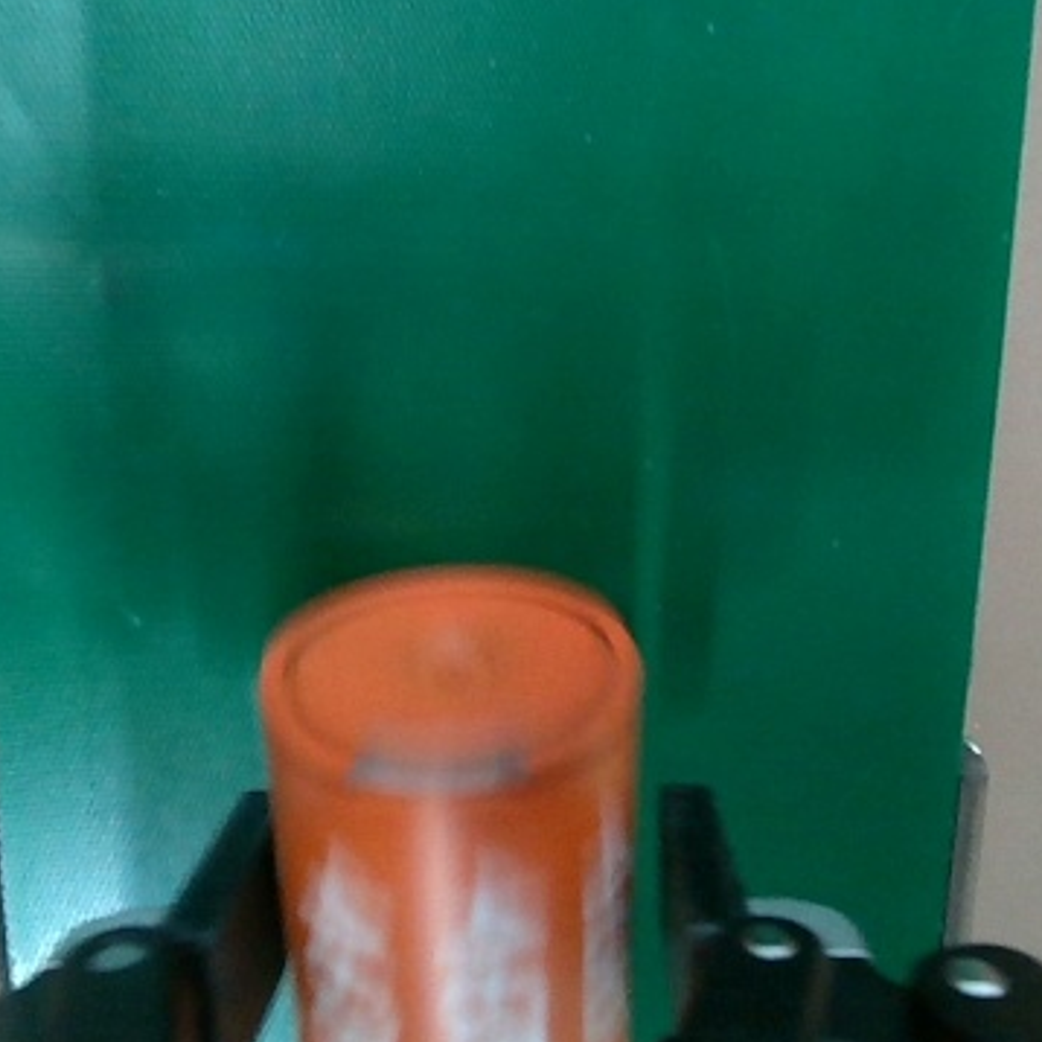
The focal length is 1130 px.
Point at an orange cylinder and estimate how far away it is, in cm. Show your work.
Location: (446, 705)
Edges: (277, 836), (633, 836)
Size in the image = 633 - 277 = 356 px
Physical size ≈ 4.0 cm
Distance from the camera = focal length × physical size / size in the image = 1130 × 4.0 / 356 = 12.7 cm
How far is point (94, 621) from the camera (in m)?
0.154
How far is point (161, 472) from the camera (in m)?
0.151
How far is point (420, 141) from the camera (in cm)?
14.8
